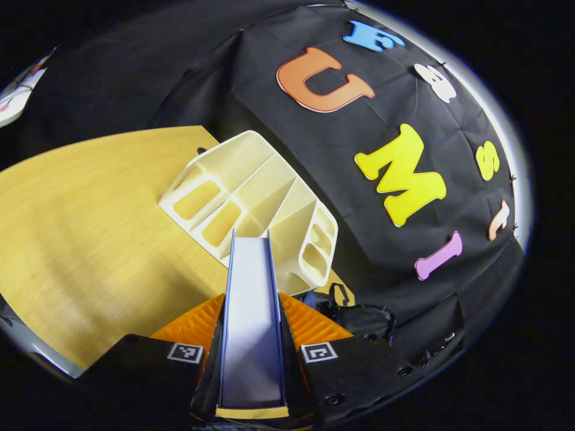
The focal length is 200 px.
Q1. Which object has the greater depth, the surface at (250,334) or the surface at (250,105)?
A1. the surface at (250,105)

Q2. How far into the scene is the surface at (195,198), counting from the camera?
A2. 0.380 m

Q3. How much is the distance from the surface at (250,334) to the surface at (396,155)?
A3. 0.710 m

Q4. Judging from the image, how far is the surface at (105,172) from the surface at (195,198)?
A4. 0.214 m

